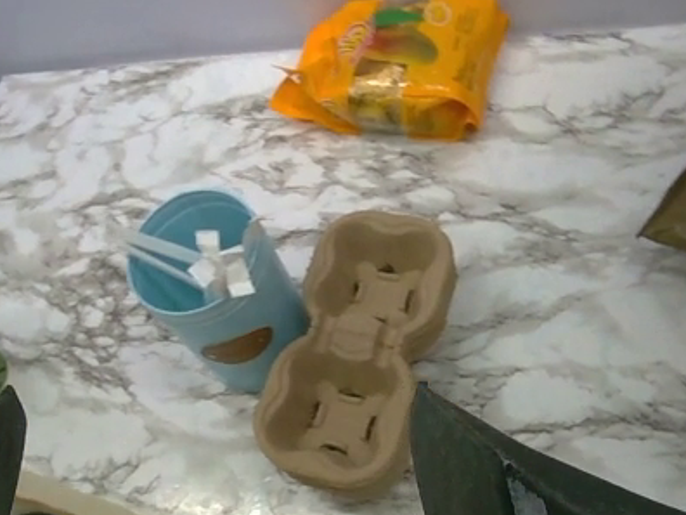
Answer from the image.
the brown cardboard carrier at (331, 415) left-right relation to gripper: Right
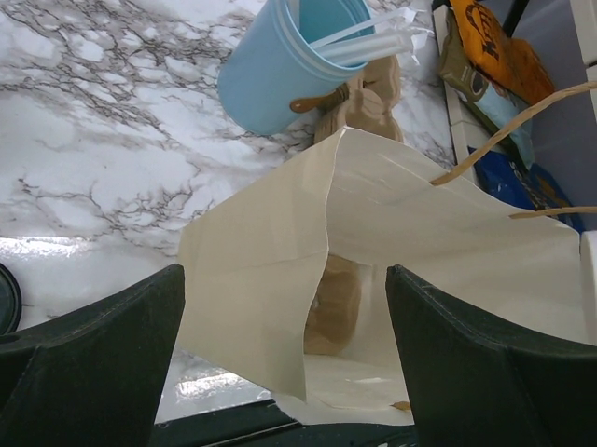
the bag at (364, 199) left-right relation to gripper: Right
